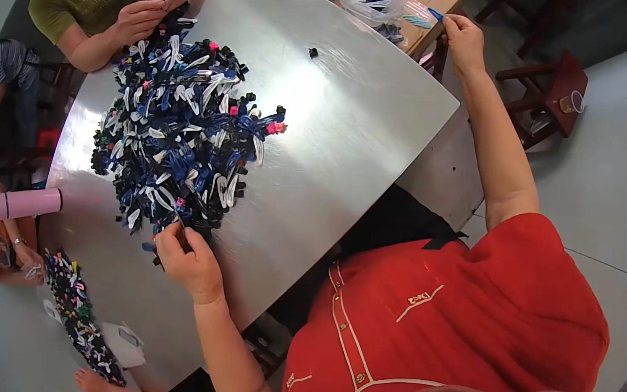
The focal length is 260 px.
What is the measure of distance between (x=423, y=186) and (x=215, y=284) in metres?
0.926

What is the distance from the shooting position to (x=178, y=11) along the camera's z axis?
1.136ft

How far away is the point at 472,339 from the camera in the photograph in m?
0.153

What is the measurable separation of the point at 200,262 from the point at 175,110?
213mm

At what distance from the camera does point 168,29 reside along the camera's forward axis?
13.61 inches

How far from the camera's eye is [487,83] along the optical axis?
29.3 cm

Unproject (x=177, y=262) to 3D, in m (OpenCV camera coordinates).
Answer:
(-0.186, 0.092, 0.310)

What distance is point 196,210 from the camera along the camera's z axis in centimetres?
35.4

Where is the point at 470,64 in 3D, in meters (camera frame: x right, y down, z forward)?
(0.234, -0.196, 0.297)

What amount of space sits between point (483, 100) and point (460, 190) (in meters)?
0.862

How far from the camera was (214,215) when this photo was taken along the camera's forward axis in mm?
358

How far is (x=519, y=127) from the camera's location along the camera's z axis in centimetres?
80.2

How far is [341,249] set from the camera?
0.513m

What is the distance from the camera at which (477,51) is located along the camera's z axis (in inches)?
11.38

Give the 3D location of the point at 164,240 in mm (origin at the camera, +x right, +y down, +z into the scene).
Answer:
(-205, 62, 310)

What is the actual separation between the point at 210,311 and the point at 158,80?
365 mm
